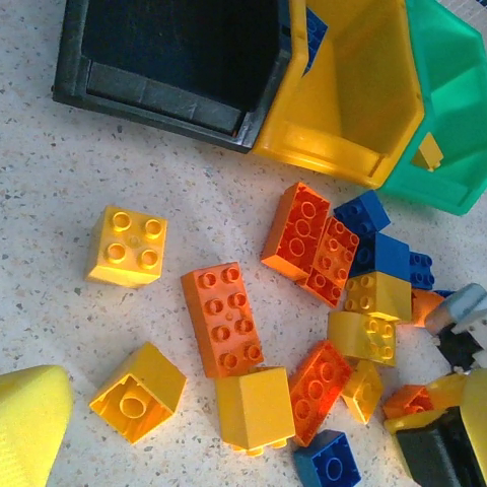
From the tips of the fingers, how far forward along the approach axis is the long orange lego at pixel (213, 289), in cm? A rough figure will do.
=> 13
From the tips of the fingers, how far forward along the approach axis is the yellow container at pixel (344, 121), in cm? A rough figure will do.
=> 30
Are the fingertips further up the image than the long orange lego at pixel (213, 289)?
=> no
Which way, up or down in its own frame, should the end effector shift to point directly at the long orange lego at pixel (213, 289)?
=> down
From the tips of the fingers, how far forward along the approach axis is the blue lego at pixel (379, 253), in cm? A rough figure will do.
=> 20
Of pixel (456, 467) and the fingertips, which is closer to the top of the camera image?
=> the fingertips
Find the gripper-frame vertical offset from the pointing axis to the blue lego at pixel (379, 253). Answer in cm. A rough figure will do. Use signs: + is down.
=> 7
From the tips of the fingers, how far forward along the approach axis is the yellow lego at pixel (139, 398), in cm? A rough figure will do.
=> 7
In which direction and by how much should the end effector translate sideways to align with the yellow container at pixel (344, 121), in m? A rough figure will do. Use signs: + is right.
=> 0.07
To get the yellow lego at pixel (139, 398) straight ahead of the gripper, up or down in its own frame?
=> down
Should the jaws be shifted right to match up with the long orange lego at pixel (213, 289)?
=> no
